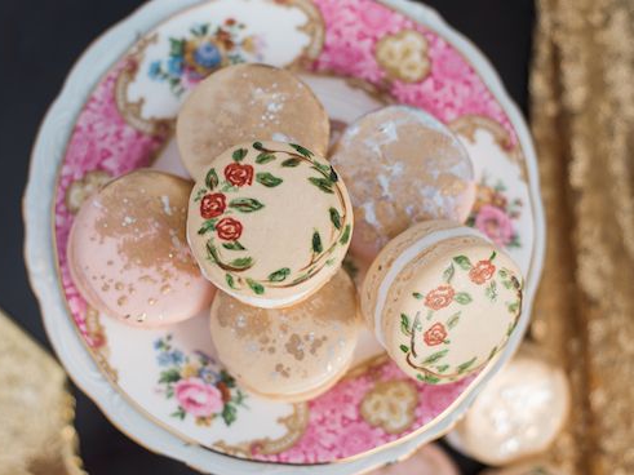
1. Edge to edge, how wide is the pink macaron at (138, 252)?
About 1.8 in, judging by the image.
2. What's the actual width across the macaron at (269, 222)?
Something like 1.7 in.
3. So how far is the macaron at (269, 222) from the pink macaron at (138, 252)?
approx 2.1 in
